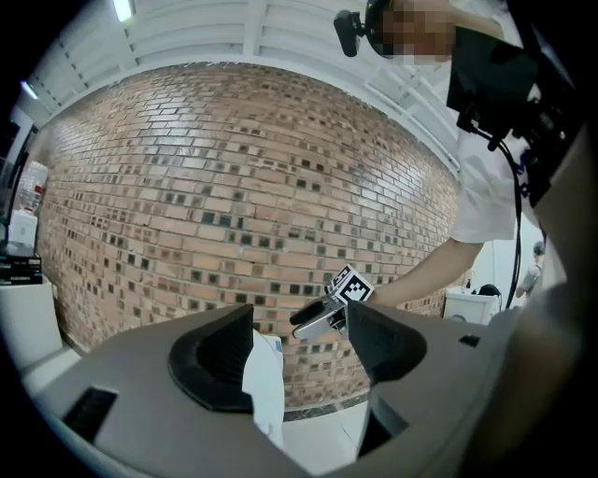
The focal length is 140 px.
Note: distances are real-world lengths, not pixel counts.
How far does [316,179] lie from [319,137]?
0.30 meters

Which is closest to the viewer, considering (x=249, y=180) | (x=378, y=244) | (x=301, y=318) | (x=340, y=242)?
(x=301, y=318)

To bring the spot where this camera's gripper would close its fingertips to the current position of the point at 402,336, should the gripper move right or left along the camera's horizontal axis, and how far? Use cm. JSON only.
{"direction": "right", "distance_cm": 3.3}

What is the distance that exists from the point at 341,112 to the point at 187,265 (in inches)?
52.66

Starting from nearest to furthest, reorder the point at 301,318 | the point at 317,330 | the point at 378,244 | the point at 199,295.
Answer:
the point at 317,330
the point at 301,318
the point at 199,295
the point at 378,244

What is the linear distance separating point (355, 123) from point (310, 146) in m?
0.51

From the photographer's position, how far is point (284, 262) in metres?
0.59

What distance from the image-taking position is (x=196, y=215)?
510mm

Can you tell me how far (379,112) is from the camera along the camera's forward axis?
3.314ft

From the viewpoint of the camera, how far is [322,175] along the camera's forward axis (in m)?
0.70

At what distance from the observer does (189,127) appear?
1.723 feet

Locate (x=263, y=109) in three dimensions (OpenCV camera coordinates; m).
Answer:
(-0.226, -0.740, 0.658)

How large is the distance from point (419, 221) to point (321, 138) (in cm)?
93.9

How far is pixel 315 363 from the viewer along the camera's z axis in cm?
56.3

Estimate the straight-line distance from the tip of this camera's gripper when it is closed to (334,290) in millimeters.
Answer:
186

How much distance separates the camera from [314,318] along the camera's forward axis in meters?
0.27

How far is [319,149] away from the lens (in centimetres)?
71.8

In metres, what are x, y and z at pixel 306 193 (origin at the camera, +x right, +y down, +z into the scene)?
(0.027, -0.195, 0.660)

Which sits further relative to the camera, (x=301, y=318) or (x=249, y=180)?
(x=249, y=180)

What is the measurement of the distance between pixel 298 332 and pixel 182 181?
0.73m

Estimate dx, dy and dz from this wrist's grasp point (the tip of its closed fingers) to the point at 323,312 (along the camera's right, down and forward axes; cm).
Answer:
(4.0, 11.3, 16.5)

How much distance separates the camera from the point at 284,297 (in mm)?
571

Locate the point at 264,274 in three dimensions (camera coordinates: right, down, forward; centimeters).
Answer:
(-15.1, 17.0, 56.2)

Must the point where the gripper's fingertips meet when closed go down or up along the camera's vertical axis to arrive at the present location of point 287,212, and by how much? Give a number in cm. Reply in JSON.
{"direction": "up", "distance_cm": 15.1}

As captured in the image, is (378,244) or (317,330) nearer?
(317,330)

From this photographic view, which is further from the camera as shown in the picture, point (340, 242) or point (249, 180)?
point (340, 242)

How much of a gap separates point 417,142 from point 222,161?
190.5 centimetres
